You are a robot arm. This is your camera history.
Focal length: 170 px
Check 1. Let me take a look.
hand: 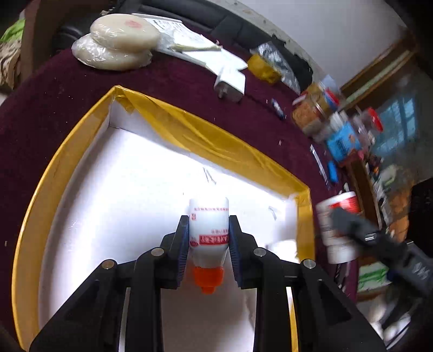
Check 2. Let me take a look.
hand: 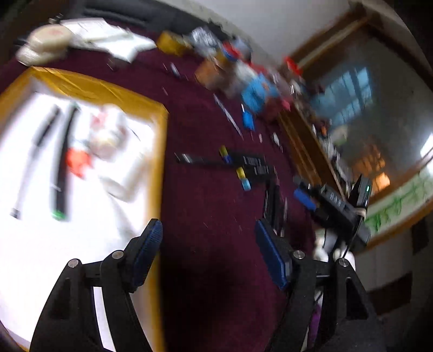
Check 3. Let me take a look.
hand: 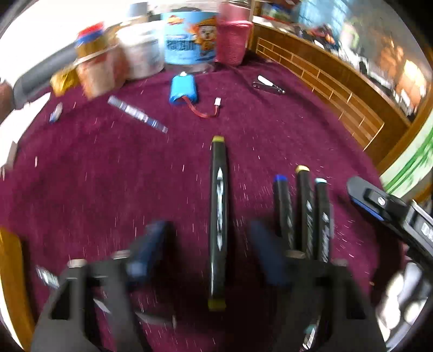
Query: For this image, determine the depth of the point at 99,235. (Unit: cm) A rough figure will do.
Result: 11
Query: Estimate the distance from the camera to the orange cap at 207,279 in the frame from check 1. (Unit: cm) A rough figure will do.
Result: 10
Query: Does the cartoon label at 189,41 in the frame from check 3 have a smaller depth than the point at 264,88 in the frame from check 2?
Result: yes
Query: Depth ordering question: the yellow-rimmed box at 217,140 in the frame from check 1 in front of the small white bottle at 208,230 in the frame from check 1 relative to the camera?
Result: no
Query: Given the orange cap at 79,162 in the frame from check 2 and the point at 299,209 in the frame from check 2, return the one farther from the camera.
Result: point at 299,209 in the frame from check 2
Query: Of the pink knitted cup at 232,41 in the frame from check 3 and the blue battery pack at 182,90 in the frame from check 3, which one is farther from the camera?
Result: pink knitted cup
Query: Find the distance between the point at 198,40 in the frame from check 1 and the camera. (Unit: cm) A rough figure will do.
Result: 30
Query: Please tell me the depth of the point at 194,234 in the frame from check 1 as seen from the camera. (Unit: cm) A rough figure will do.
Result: 10
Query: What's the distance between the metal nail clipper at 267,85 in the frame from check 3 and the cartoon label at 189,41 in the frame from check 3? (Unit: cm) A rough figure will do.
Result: 16
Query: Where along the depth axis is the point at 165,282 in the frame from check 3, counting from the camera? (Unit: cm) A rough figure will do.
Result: 10
